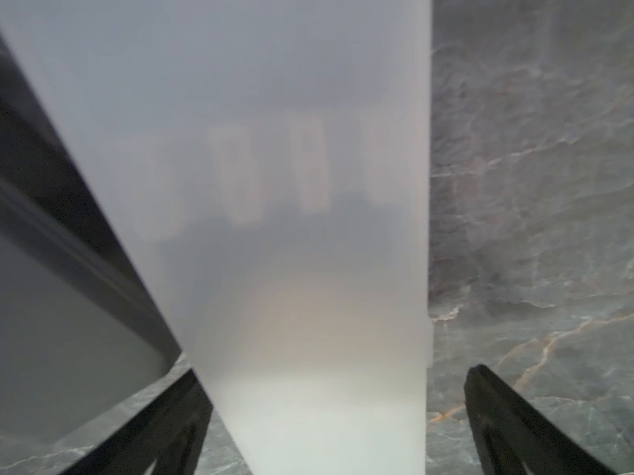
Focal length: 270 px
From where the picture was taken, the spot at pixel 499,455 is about 3.0 inches away.
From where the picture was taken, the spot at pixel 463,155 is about 3.0 inches away.
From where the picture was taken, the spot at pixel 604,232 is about 3.4 inches away.
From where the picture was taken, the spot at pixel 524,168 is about 3.1 inches away.
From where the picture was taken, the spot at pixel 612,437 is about 5.7 inches away.
